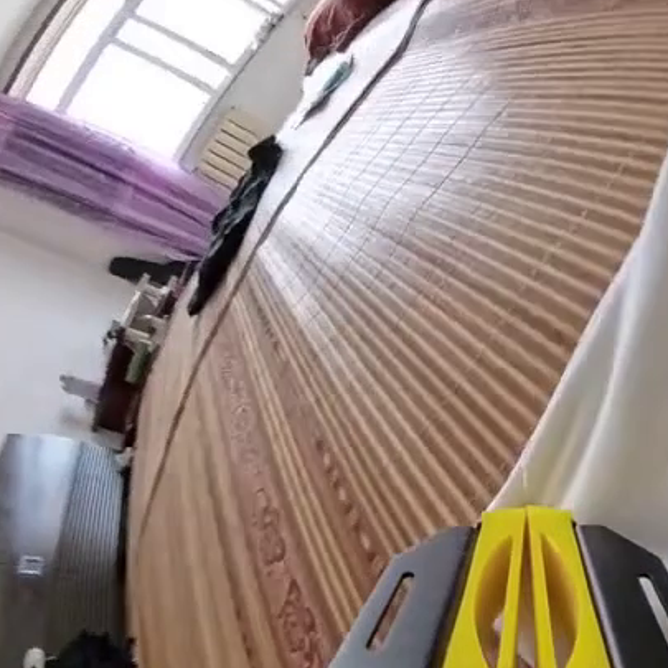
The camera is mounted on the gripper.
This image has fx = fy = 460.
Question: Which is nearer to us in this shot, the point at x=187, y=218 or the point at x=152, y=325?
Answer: the point at x=152, y=325

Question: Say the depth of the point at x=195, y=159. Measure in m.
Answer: 4.4 m

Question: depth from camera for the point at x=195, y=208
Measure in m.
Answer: 4.3 m

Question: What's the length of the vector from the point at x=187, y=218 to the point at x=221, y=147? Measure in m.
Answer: 0.7 m

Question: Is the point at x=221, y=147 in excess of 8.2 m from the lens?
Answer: no

